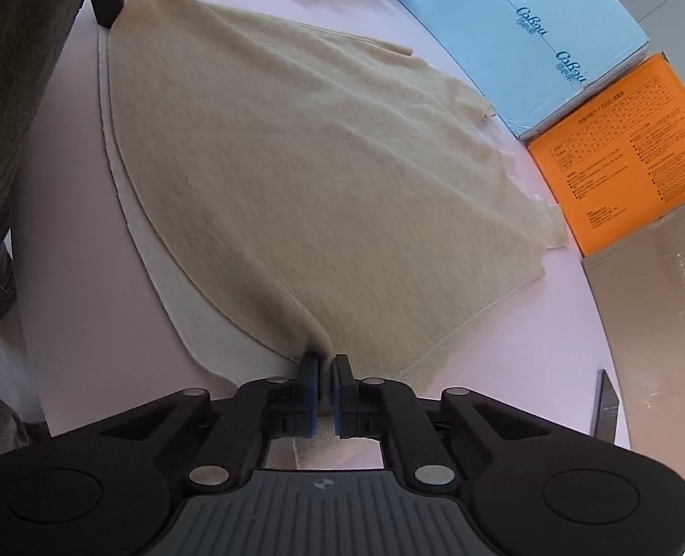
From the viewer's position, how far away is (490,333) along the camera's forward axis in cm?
26.2

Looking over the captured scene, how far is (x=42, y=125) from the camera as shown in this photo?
0.124 m

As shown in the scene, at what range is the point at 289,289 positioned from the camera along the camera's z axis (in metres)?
0.167

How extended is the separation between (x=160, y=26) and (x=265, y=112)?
96 millimetres

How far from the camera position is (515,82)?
48.1 centimetres

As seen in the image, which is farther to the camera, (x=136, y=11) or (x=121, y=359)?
(x=136, y=11)

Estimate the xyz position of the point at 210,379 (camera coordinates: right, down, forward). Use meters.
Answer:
(-0.049, 0.038, 0.134)

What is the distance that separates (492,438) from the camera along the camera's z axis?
6.7cm

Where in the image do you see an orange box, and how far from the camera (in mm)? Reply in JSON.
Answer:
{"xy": [636, 156], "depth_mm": 409}

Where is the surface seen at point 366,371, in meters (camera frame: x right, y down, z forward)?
(0.012, 0.044, 0.176)

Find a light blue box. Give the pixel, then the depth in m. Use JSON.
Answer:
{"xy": [528, 27], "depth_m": 0.425}

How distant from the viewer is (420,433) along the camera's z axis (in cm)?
7.1

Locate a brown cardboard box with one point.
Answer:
(682, 341)

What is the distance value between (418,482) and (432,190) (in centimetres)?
24.0

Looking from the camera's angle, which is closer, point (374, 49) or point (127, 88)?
point (127, 88)

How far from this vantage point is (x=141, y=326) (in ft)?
0.410

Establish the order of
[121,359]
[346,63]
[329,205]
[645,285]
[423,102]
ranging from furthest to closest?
1. [645,285]
2. [423,102]
3. [346,63]
4. [329,205]
5. [121,359]

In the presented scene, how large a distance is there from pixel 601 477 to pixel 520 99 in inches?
22.82

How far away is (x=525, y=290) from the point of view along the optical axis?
0.325m

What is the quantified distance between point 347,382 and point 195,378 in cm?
6.2
